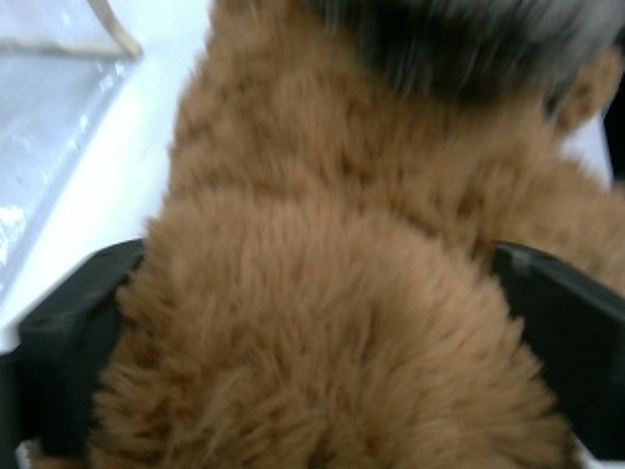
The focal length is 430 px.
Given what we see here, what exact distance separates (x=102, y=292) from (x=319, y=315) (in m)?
0.038

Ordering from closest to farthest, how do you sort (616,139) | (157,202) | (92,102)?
(157,202)
(92,102)
(616,139)

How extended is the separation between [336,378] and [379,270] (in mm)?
23

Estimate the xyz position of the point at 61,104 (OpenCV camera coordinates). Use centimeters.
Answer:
(-16.9, -8.7, 27.1)

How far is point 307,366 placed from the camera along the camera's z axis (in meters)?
0.072

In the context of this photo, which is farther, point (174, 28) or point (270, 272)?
point (174, 28)

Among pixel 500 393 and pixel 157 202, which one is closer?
pixel 500 393

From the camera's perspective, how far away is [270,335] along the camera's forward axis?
0.074 m

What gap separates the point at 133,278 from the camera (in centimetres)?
7.9

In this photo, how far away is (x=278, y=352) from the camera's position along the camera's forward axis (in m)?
0.073

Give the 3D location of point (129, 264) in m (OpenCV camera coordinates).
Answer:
(-0.036, 0.006, 0.081)

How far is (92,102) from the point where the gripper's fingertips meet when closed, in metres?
0.236

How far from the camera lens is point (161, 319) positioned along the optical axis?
0.075 m

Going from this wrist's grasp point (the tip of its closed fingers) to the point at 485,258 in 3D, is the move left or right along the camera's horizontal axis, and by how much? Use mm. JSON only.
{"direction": "right", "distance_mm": 38}

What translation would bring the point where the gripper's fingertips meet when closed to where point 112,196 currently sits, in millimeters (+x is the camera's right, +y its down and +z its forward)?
(-116, -29, 122)

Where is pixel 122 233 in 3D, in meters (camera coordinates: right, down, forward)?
(-0.104, 0.000, 0.224)

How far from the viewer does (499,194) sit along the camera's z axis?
11.0 centimetres

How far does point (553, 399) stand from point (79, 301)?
8.4 cm

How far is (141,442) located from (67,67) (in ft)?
1.010

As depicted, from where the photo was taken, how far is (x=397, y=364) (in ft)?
0.246

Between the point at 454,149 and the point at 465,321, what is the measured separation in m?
0.051

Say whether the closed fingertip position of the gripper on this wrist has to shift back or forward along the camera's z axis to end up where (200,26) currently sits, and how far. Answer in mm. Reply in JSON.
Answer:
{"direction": "forward", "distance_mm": 191}

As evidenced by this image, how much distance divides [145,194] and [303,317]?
0.621 feet

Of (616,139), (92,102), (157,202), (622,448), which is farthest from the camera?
(616,139)

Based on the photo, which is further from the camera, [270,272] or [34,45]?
[34,45]

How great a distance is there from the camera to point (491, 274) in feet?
0.316

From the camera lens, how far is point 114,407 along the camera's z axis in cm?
6.7
